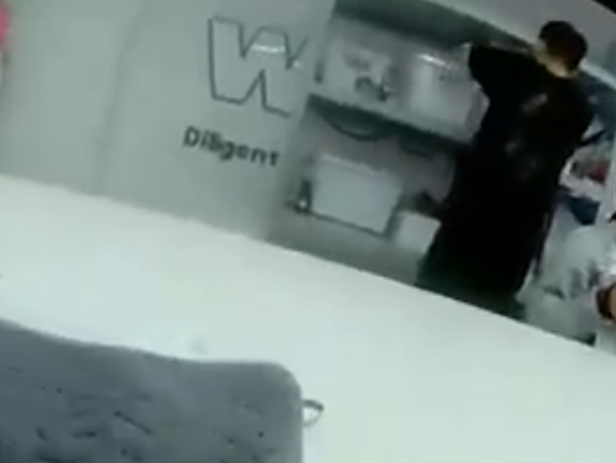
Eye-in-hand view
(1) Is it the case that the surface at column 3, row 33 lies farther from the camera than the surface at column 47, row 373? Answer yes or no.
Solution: Yes
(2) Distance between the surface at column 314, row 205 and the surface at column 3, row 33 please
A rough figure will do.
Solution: Estimated: 1.9 m.
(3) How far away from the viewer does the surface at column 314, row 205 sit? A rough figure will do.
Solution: Its depth is about 2.3 m.
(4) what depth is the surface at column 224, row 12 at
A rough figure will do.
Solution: 2.5 m from the camera.
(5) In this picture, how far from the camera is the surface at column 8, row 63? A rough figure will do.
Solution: Looks like 2.3 m.
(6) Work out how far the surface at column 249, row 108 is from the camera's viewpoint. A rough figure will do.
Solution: 2.5 m.
